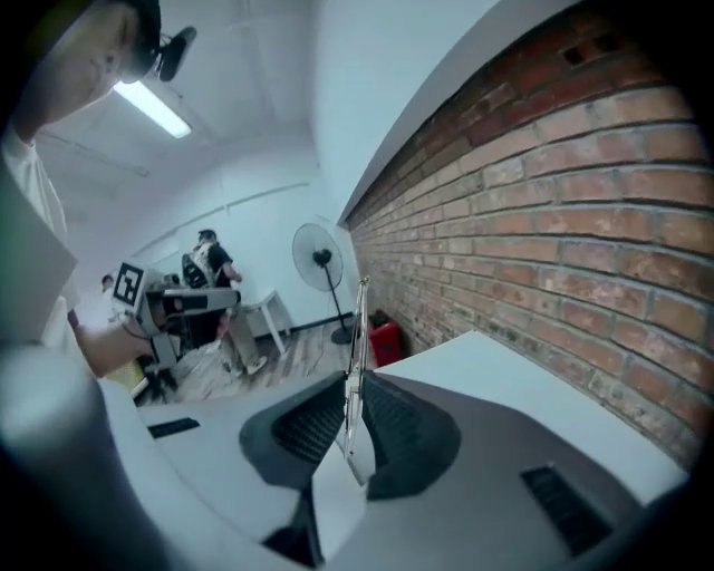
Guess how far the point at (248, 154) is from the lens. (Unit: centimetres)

176.9 centimetres.

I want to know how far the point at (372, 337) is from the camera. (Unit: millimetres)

1046 millimetres.

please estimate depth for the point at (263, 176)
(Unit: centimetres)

188.6 centimetres.

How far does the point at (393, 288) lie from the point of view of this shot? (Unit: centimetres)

116.7 centimetres.

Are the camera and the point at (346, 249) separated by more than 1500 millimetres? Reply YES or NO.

YES.

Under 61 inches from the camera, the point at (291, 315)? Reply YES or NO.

NO.

